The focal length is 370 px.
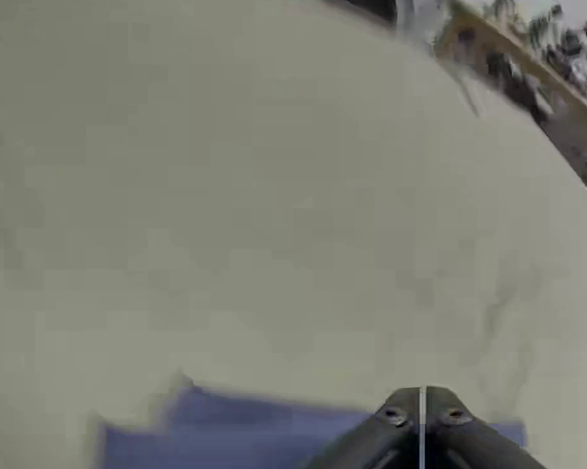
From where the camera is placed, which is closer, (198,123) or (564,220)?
(198,123)

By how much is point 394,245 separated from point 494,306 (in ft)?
0.401

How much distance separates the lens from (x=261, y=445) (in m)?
0.173

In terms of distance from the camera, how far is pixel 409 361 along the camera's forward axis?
0.802ft

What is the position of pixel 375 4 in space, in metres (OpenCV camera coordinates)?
(0.241, -0.832, 1.137)

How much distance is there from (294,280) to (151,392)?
125mm

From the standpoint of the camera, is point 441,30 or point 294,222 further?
point 441,30

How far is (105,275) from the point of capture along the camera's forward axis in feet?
0.695

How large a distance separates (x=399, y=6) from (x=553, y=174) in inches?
32.15

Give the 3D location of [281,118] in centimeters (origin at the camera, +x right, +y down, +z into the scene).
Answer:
(-1.8, -12.8, 39.9)

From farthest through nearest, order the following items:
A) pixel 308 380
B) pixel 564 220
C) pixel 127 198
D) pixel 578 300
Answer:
pixel 564 220 → pixel 578 300 → pixel 127 198 → pixel 308 380

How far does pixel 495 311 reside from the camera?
0.316 meters

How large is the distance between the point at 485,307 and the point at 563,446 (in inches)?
6.10

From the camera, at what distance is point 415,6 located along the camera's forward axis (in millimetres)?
1111

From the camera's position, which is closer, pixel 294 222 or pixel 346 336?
pixel 346 336

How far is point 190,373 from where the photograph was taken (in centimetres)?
19.3

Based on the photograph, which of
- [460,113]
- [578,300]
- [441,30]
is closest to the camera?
[578,300]

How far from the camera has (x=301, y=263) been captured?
274mm

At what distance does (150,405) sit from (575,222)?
0.797 meters

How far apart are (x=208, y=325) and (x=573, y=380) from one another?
353mm

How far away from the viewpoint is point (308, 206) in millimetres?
320

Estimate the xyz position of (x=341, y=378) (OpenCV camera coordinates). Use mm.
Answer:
(26, 91, 220)

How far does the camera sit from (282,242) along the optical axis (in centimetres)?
28.2
